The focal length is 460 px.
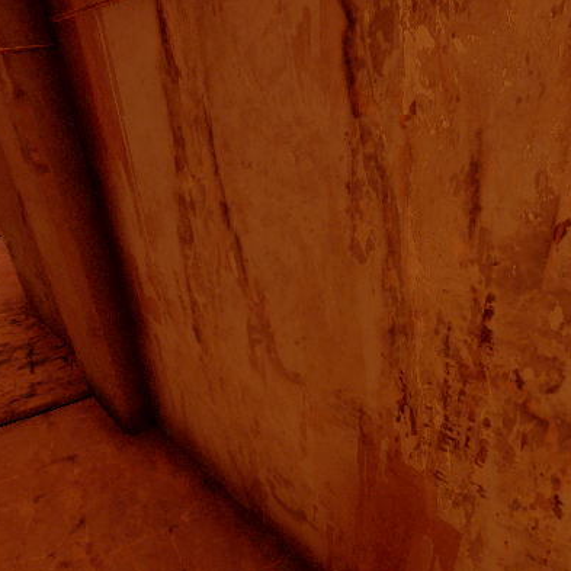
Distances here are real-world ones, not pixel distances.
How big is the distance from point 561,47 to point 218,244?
1542mm

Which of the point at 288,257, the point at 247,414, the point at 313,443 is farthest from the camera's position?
the point at 247,414

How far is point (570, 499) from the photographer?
136 centimetres

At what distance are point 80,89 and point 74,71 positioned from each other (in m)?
0.09

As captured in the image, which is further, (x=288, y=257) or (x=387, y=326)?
(x=288, y=257)

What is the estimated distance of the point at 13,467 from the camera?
375 cm

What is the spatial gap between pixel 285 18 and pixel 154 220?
1446 millimetres

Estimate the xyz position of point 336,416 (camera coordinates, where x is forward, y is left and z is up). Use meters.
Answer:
(2.07, -0.22, -0.60)

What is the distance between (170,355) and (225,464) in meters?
0.90

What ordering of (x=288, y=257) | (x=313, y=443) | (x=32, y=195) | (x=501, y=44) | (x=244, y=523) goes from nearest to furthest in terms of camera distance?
(x=501, y=44), (x=288, y=257), (x=313, y=443), (x=244, y=523), (x=32, y=195)

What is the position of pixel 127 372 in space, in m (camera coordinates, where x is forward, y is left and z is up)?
(3.82, 1.37, -0.76)

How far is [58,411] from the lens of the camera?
4414 mm

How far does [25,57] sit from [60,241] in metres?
1.13

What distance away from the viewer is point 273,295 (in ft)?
6.92

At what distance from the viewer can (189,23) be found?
1.92 m

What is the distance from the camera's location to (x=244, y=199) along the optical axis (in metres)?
2.03

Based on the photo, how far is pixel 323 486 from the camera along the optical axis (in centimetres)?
236

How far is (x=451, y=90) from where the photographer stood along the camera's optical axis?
1269mm

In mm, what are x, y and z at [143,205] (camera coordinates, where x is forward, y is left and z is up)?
(2764, 850, 452)

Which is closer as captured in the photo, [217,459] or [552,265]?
[552,265]

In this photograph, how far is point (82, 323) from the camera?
372 centimetres

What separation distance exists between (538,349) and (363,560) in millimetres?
1642

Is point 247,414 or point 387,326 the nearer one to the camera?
point 387,326
